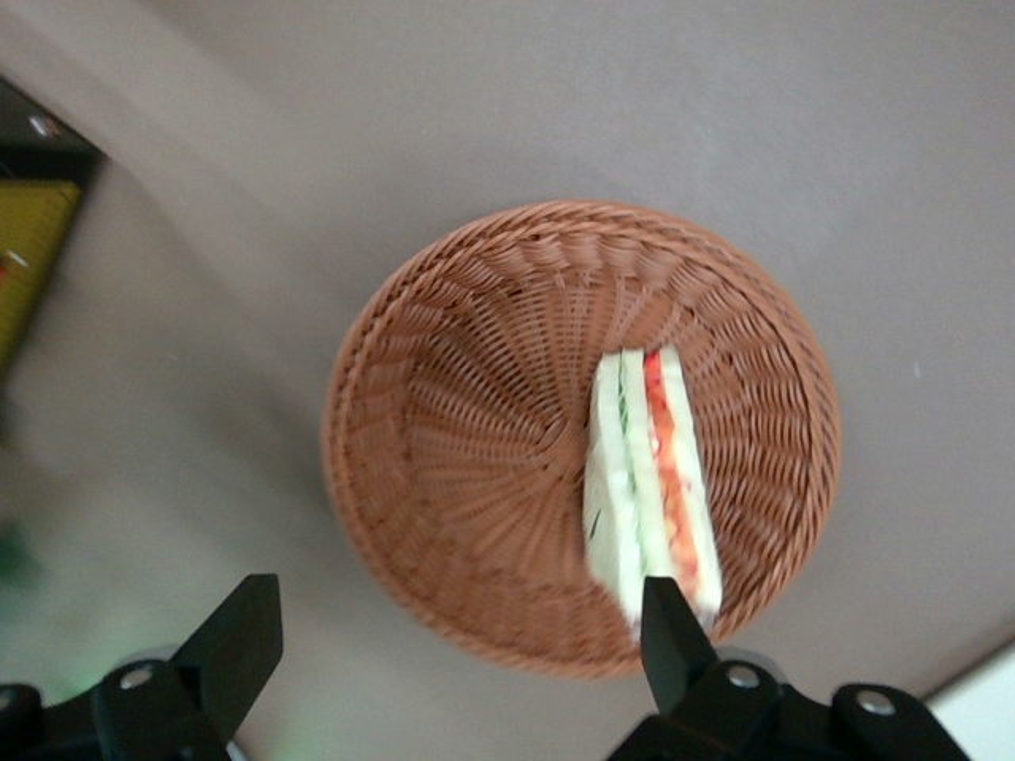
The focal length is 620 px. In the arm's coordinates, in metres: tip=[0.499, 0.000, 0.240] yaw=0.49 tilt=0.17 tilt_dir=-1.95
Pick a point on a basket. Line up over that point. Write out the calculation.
Basket: at (455, 413)
Going straight down, the gripper lands at: (538, 373)
Gap right in the image ~ -0.052 m
Gap up in the image ~ -0.028 m
Image right, in the arm's axes = (cos(yaw), sin(yaw)) = (cos(0.49), sin(0.49)) = (0.882, 0.471)
Image up, in the arm's axes = (-sin(yaw), cos(yaw)) = (-0.471, 0.882)
Move = gap right * image right + gap up * image up = -0.052 * (0.882, 0.471) + (-0.028) * (-0.471, 0.882) = (-0.033, -0.049) m
Target = tip + move = (0.499, 0.000) + (-0.033, -0.049) = (0.466, -0.049) m
Distance to move = sqrt((-0.033)**2 + (-0.049)**2) = 0.059 m
Lined up before the move (within 0.02 m)? 0.059 >= 0.02, so no
